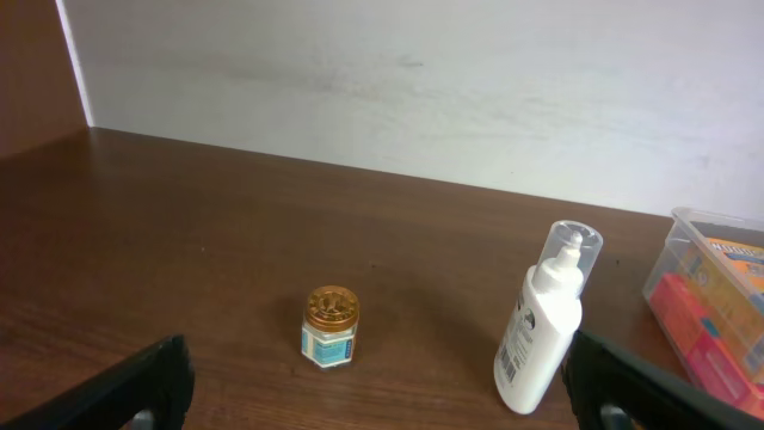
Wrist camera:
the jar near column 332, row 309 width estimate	3.8 centimetres
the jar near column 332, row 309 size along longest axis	6.0 centimetres
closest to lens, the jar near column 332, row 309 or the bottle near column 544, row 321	The bottle
